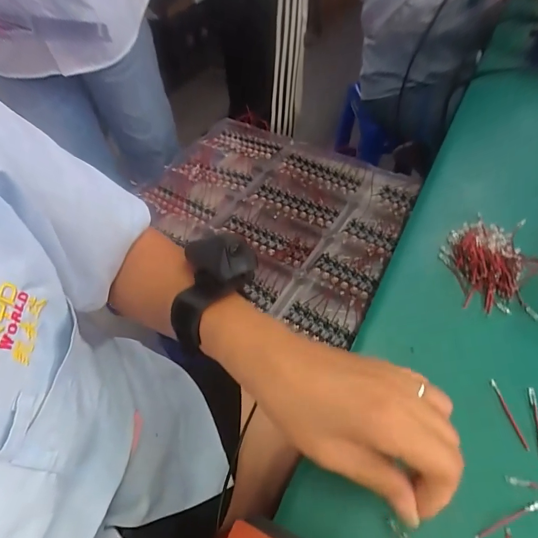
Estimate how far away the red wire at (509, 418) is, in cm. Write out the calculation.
Edges: (490, 379), (527, 451)
Real span ≈ 5.8 cm
Apparent span = √((527 - 490)² + (451 - 379)²) = 81 px
Focal length ≈ 360 px
Depth = focal length × real span / apparent span = 360 × 5.8 / 81 = 25.8 cm
